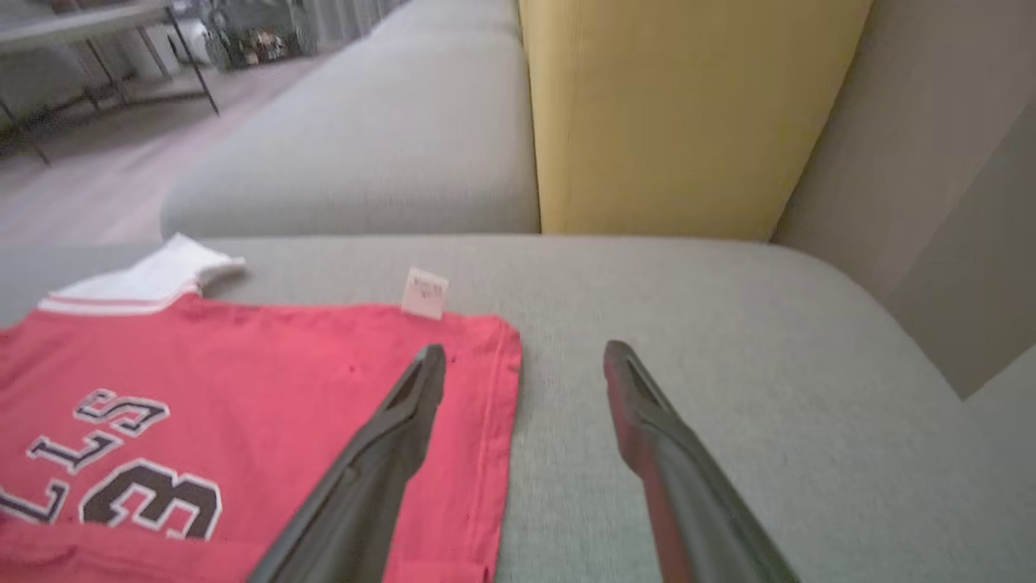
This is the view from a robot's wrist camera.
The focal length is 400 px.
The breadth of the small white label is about 1 in.
